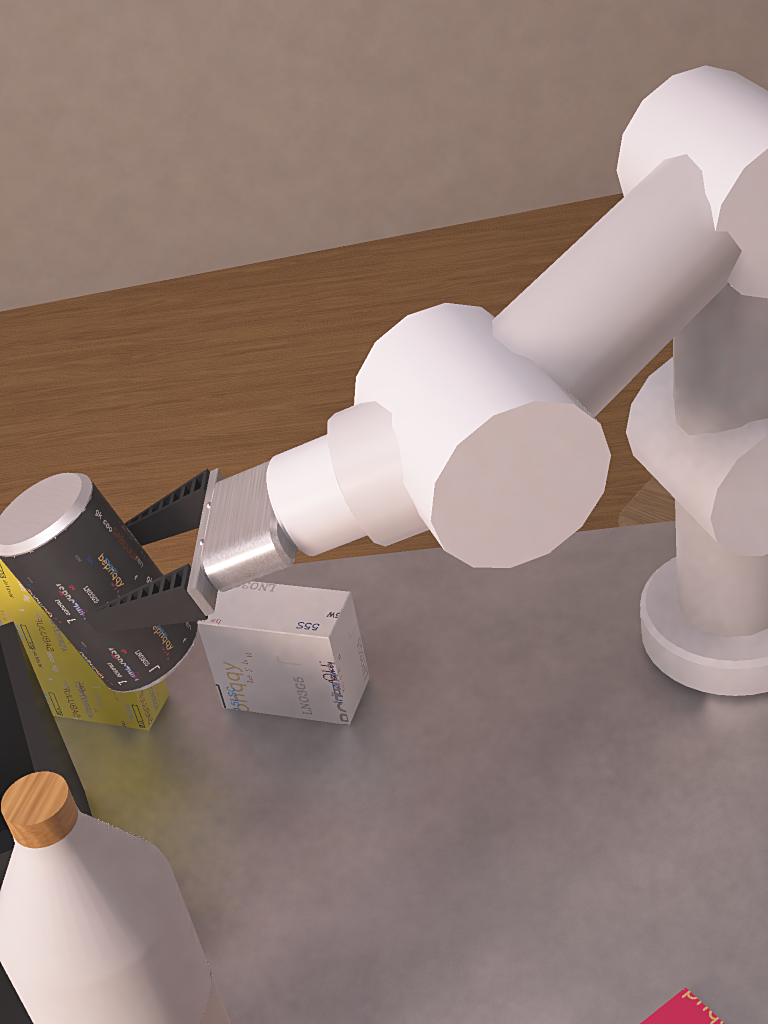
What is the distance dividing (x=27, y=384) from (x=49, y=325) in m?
0.23

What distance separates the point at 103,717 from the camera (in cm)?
110.4

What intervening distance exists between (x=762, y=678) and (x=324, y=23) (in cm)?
233.9

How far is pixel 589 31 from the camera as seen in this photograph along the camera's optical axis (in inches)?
122.59

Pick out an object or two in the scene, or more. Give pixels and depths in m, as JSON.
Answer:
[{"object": "can", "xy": [88, 574], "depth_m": 0.805}]

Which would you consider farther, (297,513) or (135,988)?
(297,513)

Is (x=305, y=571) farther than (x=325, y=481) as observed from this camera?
Yes

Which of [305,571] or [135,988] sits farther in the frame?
[305,571]

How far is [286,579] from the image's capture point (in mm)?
1208

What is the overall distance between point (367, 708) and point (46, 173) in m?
2.37

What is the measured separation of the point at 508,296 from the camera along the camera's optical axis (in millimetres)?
3084

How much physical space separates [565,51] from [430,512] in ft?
8.63

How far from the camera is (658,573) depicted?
109.8 centimetres

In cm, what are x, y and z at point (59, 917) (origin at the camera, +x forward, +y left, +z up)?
(65.0, 14.4, -18.0)

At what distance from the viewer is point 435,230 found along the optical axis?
3351mm

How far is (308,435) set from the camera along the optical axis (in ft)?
9.19

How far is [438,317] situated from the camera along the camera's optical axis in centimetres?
78.0

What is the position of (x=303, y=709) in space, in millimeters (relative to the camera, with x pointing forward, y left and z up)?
(1075, 59, -145)
